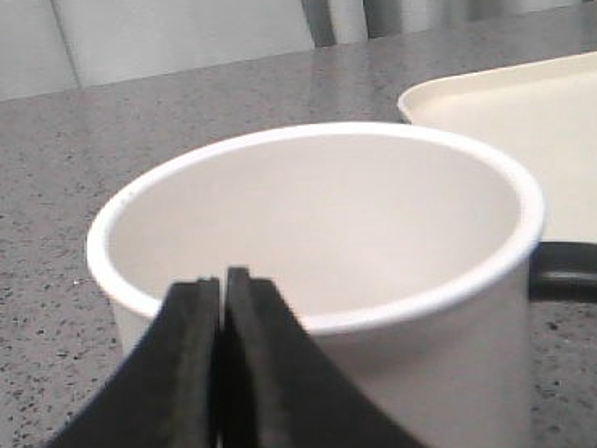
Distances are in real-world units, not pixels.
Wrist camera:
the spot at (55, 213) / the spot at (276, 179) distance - 22.4 centimetres
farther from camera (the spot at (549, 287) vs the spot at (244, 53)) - the spot at (244, 53)
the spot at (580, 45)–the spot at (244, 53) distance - 24.3 centimetres
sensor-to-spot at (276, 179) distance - 21.1 centimetres
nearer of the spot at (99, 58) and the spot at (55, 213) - the spot at (55, 213)
